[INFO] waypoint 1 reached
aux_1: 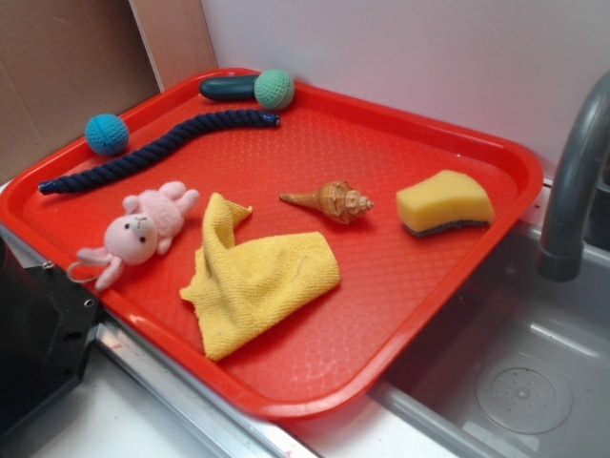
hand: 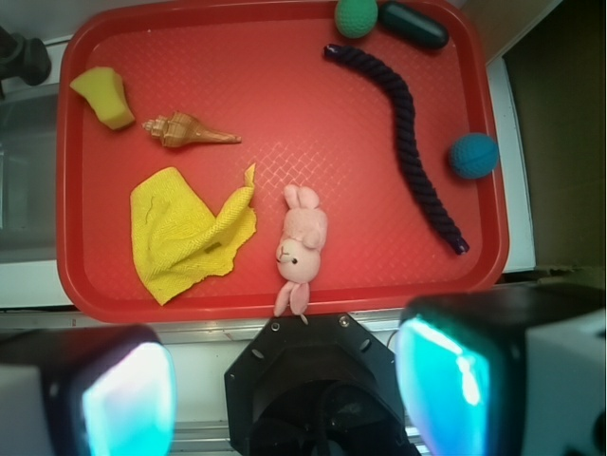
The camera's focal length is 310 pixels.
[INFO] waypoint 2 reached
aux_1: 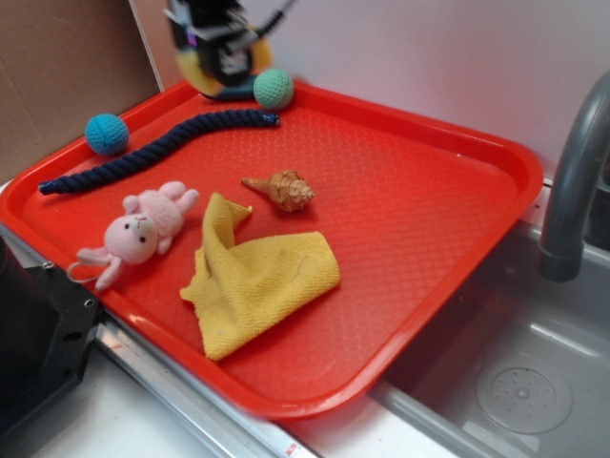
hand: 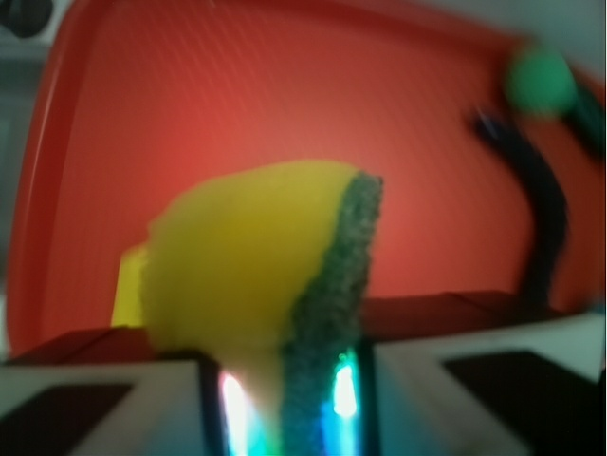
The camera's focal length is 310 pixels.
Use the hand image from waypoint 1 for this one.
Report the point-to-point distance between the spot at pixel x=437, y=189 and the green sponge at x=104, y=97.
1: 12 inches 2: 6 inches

1

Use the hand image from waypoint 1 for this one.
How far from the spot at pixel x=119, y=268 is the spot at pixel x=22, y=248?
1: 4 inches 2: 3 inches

1

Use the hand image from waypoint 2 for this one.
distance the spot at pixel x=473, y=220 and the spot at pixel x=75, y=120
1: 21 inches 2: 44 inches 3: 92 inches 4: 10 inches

4

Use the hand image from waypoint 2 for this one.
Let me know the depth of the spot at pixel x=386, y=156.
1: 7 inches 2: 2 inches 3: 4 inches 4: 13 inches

1

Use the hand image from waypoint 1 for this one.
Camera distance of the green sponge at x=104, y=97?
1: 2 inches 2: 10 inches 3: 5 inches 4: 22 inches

2

